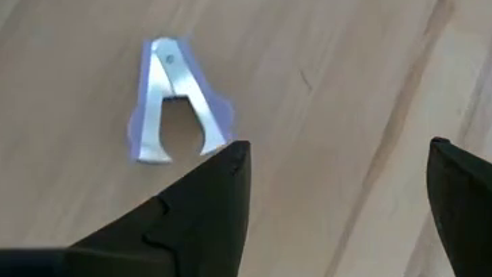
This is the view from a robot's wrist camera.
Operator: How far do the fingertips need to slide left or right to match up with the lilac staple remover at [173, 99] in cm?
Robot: left: 6.4 cm
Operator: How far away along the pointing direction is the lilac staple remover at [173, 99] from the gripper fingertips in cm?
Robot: around 8.2 cm
